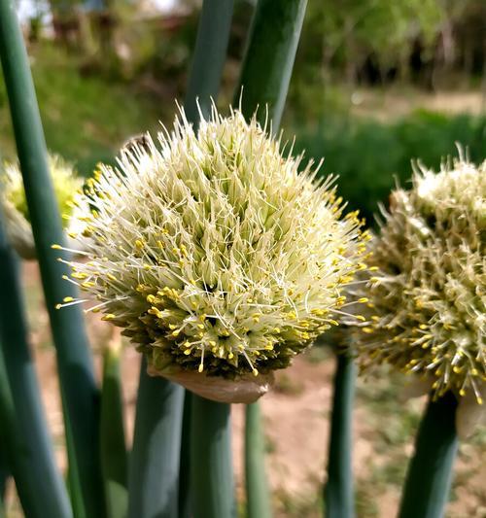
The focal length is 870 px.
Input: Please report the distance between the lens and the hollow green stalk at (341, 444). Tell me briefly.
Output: It's about 224 mm away.
